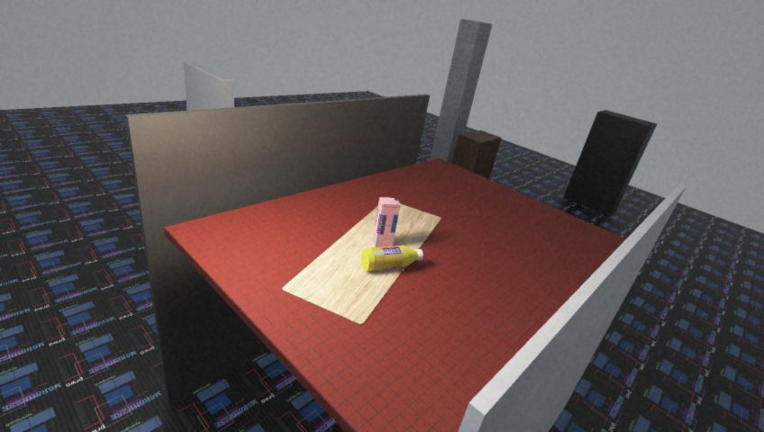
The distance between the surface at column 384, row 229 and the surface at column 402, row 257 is 11.5 cm.
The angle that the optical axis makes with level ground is 28 degrees.
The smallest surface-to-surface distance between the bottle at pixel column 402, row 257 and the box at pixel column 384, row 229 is 5.5 cm.
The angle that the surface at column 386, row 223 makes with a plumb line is 0 degrees.
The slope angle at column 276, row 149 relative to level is 90 degrees.
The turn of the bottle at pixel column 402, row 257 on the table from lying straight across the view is 21 degrees.
